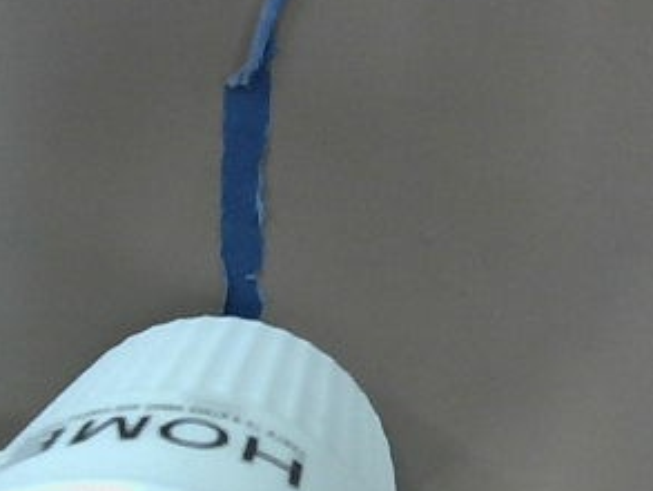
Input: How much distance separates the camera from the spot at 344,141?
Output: 21.4 cm.
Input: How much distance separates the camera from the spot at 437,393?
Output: 22.7 cm.
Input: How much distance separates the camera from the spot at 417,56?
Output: 21.1 cm.
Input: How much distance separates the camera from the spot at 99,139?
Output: 21.3 cm.
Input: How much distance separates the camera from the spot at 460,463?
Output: 23.1 cm.
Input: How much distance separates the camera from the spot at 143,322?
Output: 22.2 cm.
